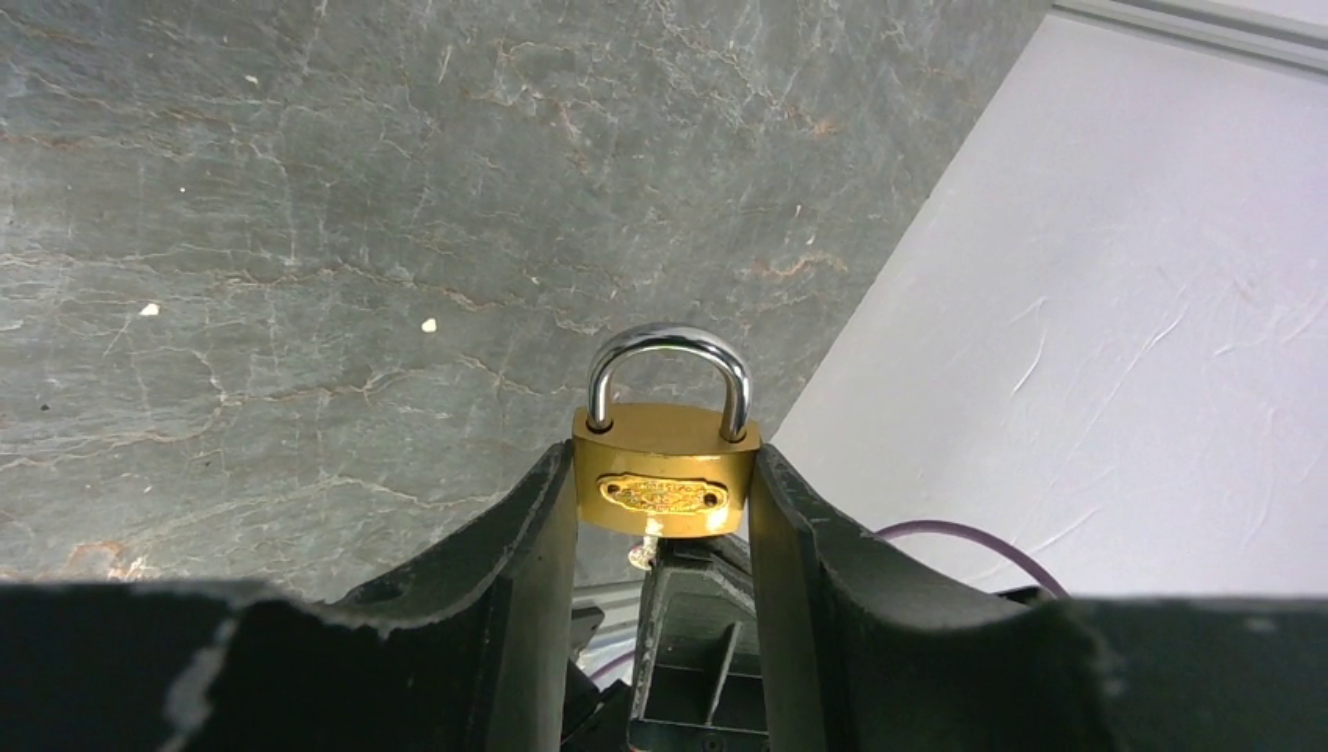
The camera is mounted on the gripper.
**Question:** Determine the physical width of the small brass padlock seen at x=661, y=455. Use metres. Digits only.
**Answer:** 0.039

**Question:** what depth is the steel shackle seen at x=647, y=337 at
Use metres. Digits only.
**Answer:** 0.124

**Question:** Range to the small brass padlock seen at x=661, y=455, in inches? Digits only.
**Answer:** 5.5

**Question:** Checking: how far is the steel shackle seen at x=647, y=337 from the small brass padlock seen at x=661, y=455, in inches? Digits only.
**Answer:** 1.1

